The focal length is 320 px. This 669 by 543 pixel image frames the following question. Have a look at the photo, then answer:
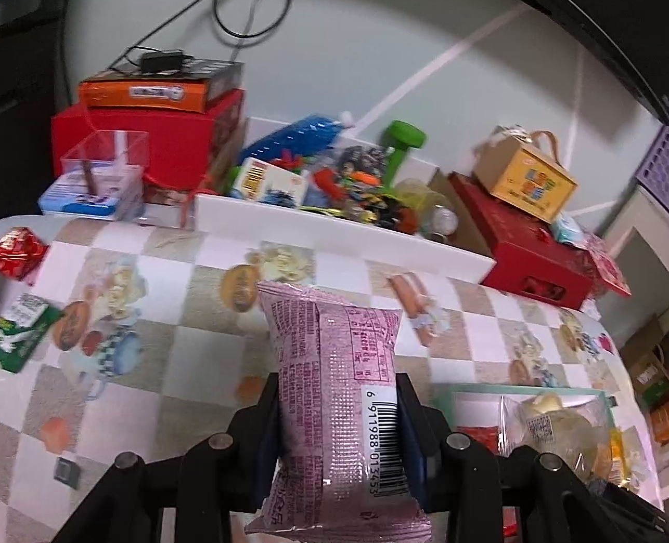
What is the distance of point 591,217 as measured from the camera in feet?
2.354

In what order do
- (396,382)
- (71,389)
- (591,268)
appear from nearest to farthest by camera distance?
1. (396,382)
2. (71,389)
3. (591,268)

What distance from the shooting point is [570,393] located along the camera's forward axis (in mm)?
302

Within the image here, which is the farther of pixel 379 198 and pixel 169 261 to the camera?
pixel 379 198

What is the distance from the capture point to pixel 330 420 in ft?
0.286

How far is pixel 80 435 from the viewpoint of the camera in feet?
0.519

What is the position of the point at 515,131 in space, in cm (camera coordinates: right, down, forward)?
(36.2, -29.3, 52.9)

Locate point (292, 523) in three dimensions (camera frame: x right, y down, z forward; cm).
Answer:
(-1.3, 7.5, 7.3)

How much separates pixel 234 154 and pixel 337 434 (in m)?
0.518

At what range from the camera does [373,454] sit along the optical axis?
0.277 feet

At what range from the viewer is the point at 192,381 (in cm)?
22.5

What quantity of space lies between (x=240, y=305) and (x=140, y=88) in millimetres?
357

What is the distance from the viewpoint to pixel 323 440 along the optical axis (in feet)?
0.277

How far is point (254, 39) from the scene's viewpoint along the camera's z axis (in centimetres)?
45.7

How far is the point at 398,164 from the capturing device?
59.9 centimetres

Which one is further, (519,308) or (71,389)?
(519,308)

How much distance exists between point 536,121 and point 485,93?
0.477 feet

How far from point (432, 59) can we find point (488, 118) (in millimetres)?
176

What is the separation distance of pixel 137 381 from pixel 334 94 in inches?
22.19

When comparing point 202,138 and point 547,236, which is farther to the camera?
point 547,236

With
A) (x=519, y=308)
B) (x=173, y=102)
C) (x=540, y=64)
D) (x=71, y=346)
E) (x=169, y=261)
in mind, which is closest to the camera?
(x=71, y=346)

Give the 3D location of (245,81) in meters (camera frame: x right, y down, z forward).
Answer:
(-0.167, -0.366, 0.515)

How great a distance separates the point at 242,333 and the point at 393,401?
20.1 centimetres
